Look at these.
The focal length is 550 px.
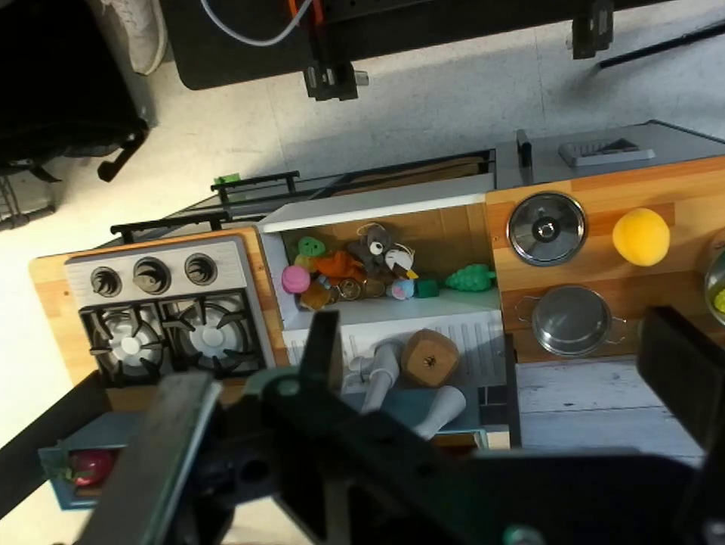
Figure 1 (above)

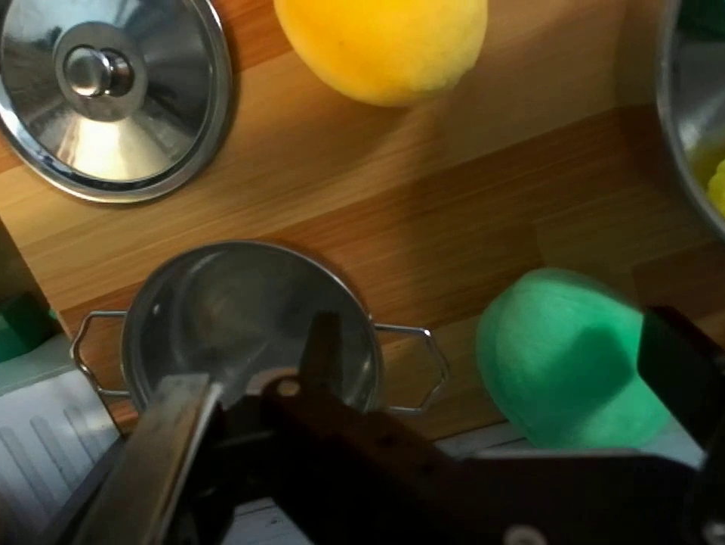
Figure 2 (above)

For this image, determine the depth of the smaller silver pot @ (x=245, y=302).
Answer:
271 millimeters
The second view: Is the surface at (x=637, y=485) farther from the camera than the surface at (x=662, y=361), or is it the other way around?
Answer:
The surface at (x=662, y=361)
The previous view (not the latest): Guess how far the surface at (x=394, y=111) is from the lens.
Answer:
1290 millimeters
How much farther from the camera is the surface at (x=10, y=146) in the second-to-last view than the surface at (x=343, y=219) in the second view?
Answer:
1027 millimeters
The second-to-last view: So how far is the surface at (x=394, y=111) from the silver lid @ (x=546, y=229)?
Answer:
677 millimeters
